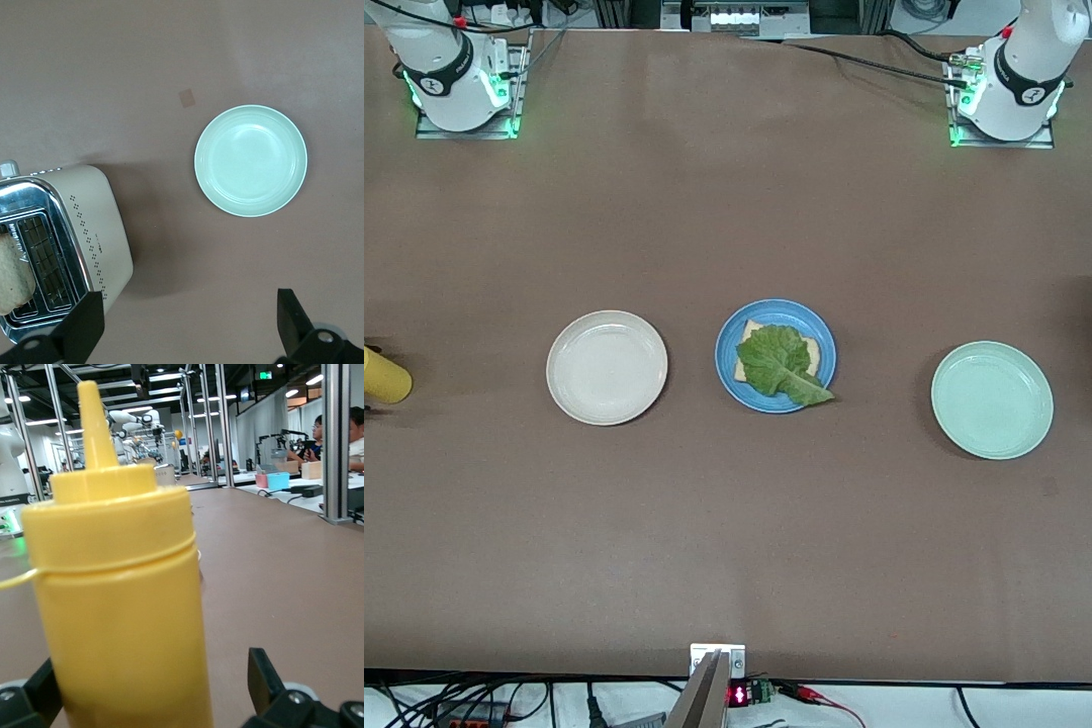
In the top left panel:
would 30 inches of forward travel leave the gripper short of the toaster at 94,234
nope
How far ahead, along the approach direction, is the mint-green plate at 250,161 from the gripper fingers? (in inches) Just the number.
15.0
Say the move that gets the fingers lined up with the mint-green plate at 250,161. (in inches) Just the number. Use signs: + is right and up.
3.2, 2.8
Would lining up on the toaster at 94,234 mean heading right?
nope
